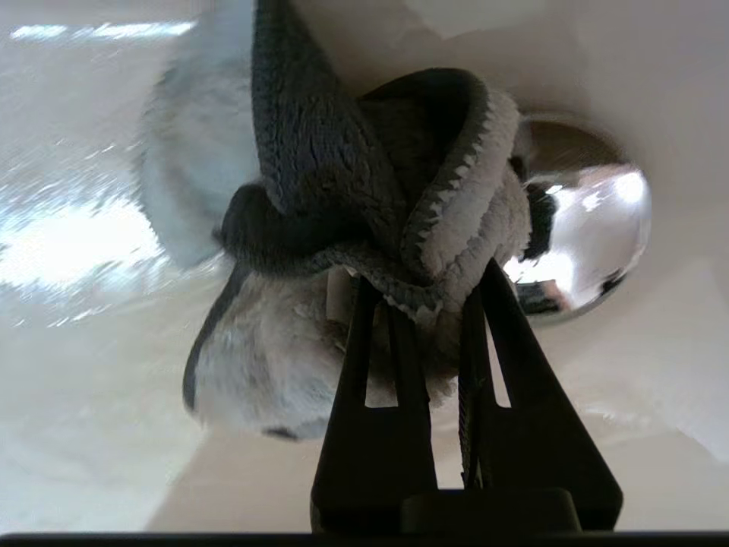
Does the camera see the surface at (606, 143) from a shorter distance than the surface at (184, 453)?

Yes

how far away is the surface at (702, 449) from the surface at (621, 120)
Write numbers in words.

Five inches

the surface at (49, 235) vs the surface at (86, 499), which is further away

The surface at (86, 499)

As seen in the photo, which lies farther from the camera: the surface at (702, 449) or the surface at (621, 120)?

The surface at (702, 449)

Please tell me the depth of the surface at (45, 131) as seen from the camera. Write numbers in words.

Six inches

Can you estimate how far the surface at (184, 453) is from the surface at (86, 499)? Write numbers in words.

Two inches

